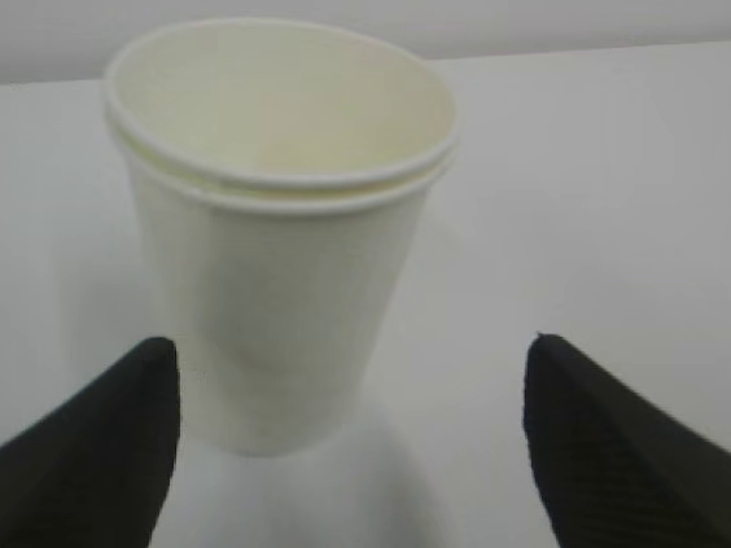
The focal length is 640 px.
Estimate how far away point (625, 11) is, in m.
0.462
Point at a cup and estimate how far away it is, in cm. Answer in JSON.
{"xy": [243, 231], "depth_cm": 11.1}
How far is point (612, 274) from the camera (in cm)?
24.3
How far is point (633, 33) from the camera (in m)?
0.479
